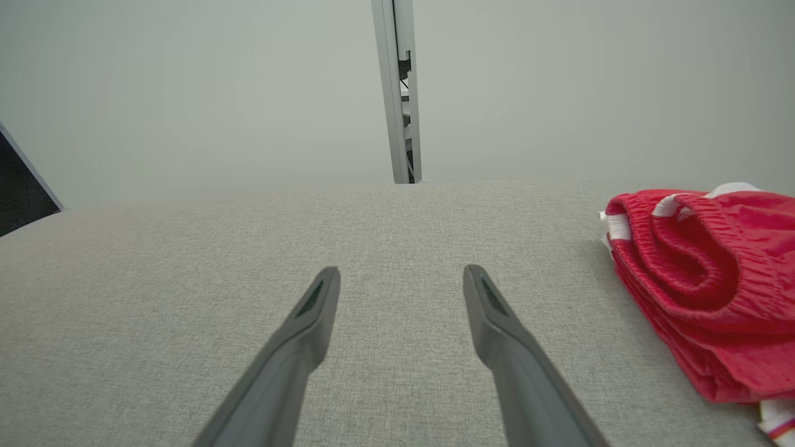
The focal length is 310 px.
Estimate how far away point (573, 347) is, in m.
0.186
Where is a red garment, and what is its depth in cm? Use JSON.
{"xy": [702, 249], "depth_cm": 17.2}
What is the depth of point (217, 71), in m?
0.607
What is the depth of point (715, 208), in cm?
17.2
